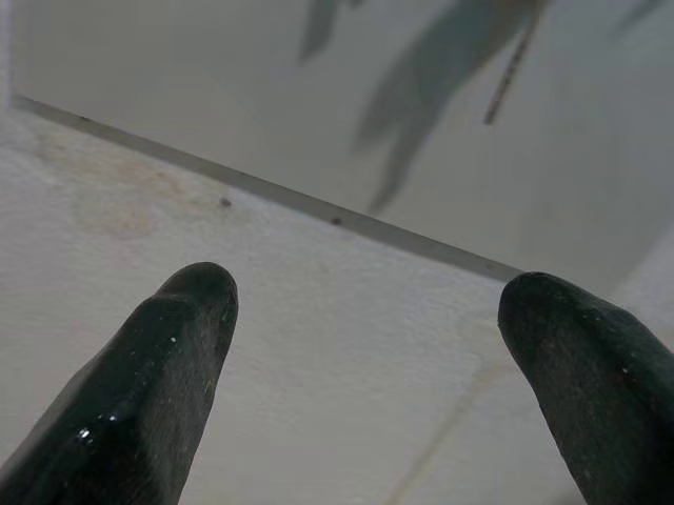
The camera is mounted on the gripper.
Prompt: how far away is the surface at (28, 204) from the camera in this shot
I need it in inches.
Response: The camera sees the surface at (28, 204) at a depth of 8.1in.

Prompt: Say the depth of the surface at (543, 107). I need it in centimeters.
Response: The surface at (543, 107) has a depth from the camera of 16.9cm.

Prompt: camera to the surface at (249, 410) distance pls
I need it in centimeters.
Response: From where the picture was taken, the surface at (249, 410) is about 27.1cm away.

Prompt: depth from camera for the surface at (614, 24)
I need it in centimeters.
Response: Relative to the camera, the surface at (614, 24) sits at a depth of 15.4cm.

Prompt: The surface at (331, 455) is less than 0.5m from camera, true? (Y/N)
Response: Y

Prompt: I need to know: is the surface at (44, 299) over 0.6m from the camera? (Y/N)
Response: N

